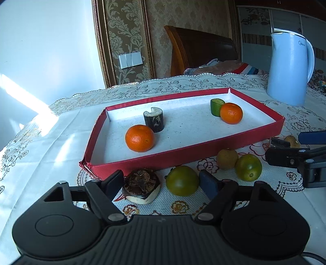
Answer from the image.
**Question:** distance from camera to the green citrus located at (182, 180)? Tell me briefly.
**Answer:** Close to 14.4 centimeters.

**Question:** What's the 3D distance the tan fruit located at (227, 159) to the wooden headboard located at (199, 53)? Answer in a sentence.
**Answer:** I'd say 143.6 centimeters.

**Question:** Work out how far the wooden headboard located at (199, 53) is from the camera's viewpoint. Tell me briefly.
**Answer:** Depth: 130.0 centimeters.

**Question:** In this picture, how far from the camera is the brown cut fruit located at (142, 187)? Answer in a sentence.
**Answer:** That's 14.8 centimeters.

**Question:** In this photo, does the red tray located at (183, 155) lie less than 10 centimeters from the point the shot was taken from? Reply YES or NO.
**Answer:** NO.

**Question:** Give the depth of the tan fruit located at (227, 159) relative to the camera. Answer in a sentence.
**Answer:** It's roughly 16.8 centimeters from the lens.

